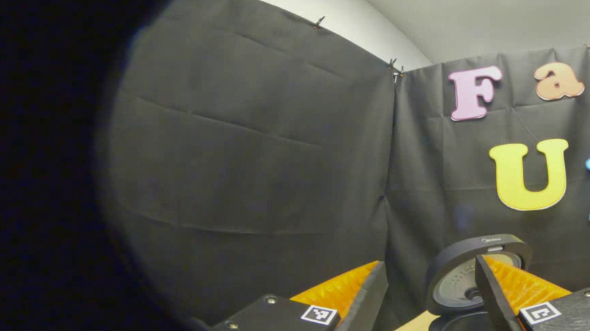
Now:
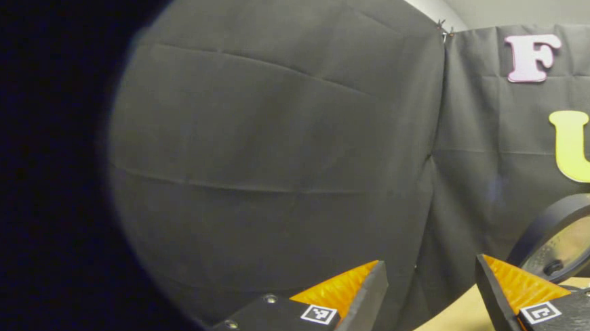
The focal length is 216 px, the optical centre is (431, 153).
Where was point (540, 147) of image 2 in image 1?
[482, 182]
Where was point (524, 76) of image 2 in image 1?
[465, 114]
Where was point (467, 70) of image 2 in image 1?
[414, 112]
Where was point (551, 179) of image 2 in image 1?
[495, 210]
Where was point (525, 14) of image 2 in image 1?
[482, 42]
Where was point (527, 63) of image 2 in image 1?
[469, 100]
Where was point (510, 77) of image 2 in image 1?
[452, 116]
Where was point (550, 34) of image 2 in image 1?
[492, 65]
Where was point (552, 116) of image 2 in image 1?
[492, 151]
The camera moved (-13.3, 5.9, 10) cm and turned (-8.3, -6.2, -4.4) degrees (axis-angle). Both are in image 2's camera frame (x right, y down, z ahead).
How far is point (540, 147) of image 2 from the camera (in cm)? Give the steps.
Match in image 1: (482, 182)
Lens distortion: too large to triangulate
Depth ~ 82.1 cm
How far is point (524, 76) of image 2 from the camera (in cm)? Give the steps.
Match in image 1: (465, 114)
Lens distortion: too large to triangulate
Depth ~ 91.6 cm
